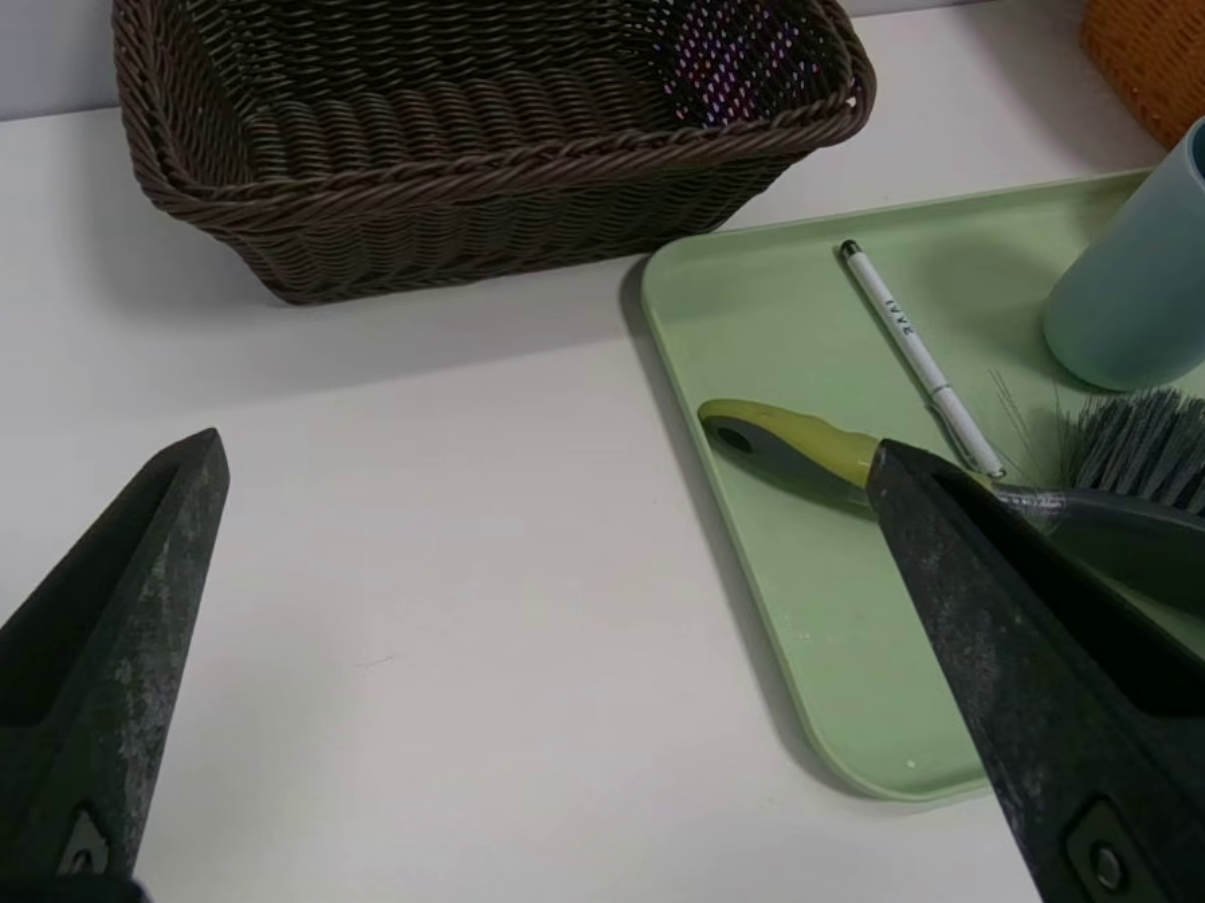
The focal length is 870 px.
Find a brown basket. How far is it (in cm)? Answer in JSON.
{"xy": [459, 185], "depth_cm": 31.8}
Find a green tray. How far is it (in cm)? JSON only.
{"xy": [769, 337], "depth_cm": 40.7}
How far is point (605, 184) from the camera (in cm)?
33.8
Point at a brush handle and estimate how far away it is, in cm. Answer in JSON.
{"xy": [1151, 545], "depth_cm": 32.5}
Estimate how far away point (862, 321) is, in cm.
41.3
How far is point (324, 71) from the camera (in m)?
0.457
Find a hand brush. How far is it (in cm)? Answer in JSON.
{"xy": [1193, 501], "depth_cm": 32.6}
